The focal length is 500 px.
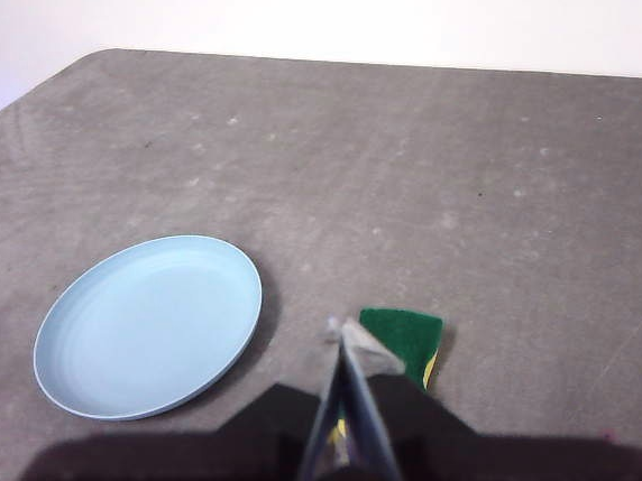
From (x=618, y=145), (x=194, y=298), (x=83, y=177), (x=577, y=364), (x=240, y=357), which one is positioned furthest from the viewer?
(x=83, y=177)

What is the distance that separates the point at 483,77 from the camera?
728 millimetres

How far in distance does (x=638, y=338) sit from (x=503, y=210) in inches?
7.06

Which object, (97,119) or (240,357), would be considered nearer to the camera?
(240,357)

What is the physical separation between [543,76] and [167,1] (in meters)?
0.64

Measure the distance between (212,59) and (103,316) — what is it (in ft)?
1.89

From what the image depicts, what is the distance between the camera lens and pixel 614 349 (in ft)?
1.28

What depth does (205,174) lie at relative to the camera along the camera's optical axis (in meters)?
0.66

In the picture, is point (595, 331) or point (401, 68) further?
point (401, 68)

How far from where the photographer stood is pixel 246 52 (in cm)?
90.1

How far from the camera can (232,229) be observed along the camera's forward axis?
56.9cm

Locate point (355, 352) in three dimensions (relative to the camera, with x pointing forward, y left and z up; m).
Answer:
(0.110, -0.007, -0.025)

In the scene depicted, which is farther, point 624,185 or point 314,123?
point 314,123

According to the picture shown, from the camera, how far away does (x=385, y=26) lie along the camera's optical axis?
0.77 meters

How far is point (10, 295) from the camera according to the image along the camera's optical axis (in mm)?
546

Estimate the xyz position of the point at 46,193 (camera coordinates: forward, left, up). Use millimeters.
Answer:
(676, 356, 61)

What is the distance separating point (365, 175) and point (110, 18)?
66.6 cm

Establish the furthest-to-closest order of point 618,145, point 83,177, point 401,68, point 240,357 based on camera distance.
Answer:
point 401,68, point 83,177, point 618,145, point 240,357

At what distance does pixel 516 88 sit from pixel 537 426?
0.50 meters

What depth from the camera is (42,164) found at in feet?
2.40

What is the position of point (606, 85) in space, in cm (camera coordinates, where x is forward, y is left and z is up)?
(66.4, -38.2, 20.7)

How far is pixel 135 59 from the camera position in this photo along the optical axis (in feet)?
3.15

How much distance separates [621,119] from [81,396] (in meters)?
0.65
